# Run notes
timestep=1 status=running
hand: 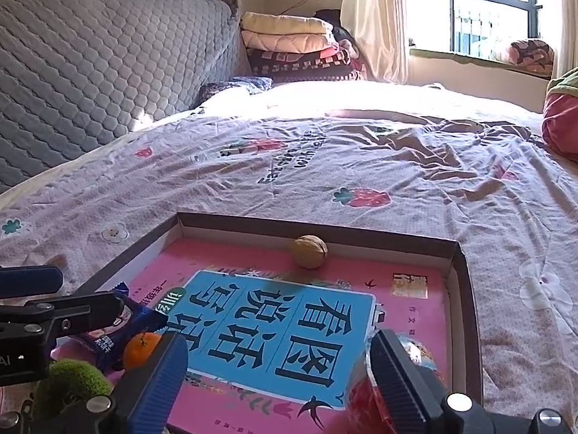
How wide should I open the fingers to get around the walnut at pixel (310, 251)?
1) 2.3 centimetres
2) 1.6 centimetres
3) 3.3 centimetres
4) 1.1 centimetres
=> 3)
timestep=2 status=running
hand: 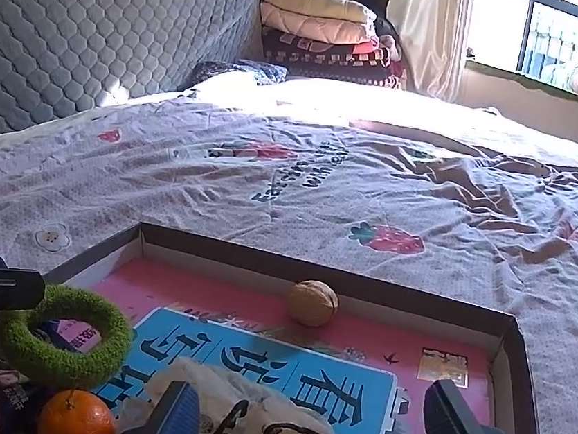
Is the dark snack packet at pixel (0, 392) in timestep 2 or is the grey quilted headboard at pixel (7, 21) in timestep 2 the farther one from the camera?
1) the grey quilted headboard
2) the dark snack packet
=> 1)
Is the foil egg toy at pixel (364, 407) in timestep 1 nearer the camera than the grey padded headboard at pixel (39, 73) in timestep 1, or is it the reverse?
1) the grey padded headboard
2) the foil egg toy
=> 2)
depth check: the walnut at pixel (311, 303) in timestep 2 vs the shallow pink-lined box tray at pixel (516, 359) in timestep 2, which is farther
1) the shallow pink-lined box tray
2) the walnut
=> 2)
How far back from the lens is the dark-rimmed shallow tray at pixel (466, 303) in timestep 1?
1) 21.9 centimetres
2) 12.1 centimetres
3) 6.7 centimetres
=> 1)
